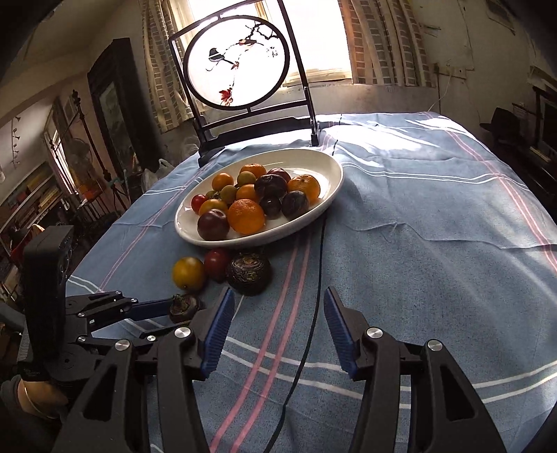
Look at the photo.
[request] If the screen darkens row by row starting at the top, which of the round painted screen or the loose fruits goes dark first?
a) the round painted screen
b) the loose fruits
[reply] a
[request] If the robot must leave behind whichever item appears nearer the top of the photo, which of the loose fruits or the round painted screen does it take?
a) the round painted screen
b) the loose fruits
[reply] b
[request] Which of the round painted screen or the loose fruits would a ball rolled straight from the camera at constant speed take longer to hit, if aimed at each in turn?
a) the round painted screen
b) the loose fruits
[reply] a
